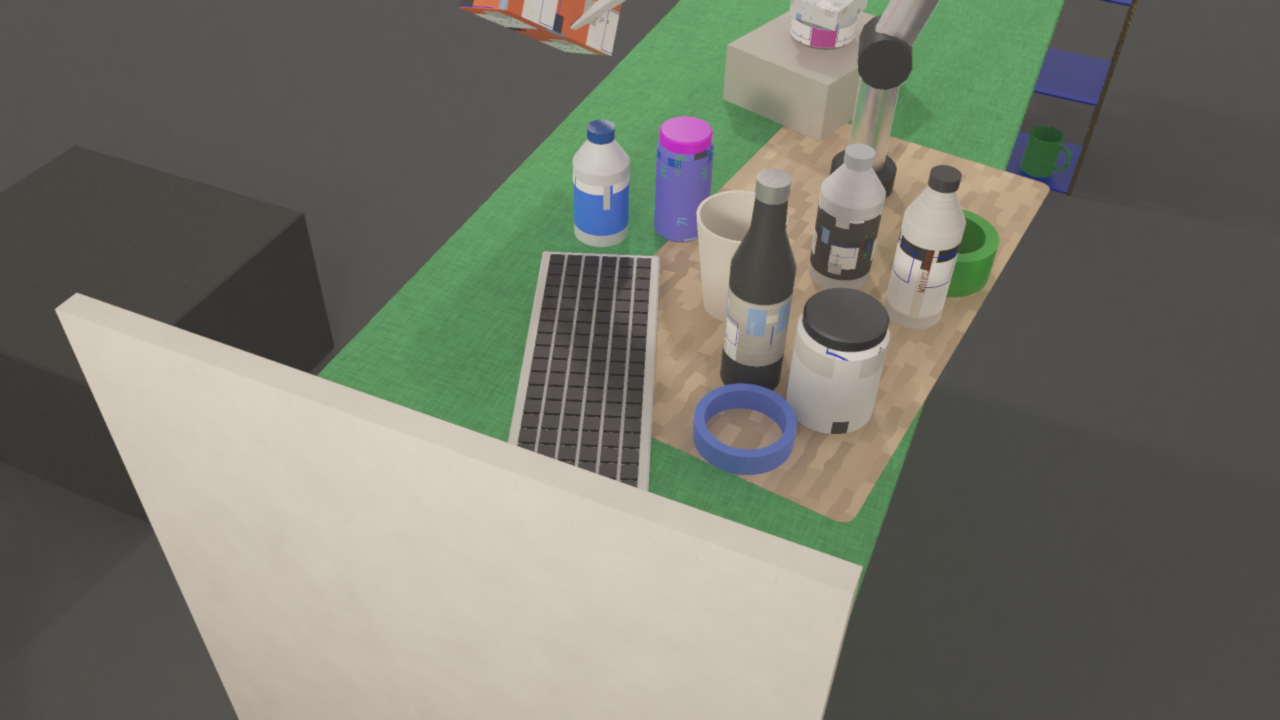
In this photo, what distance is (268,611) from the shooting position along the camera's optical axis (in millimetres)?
935

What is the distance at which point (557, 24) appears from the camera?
121.6 cm

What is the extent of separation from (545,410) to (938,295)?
16.56 inches

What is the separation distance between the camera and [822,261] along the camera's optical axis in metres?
1.168

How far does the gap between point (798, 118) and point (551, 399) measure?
1.959 feet

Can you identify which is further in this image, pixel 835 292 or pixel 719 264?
pixel 719 264

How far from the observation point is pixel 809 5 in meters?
1.389

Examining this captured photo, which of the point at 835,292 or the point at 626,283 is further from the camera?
the point at 626,283

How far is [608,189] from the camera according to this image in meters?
1.182

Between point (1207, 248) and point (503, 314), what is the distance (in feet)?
7.091

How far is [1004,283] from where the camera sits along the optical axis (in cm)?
253.5

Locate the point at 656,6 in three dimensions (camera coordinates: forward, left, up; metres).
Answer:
(3.588, -0.054, 1.168)

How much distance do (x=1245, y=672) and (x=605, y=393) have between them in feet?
4.462

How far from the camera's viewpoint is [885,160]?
4.310 feet

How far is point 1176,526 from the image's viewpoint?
6.593 feet

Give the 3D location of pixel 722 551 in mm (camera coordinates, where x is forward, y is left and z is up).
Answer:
(622, -47, -110)

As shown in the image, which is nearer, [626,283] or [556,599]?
[556,599]
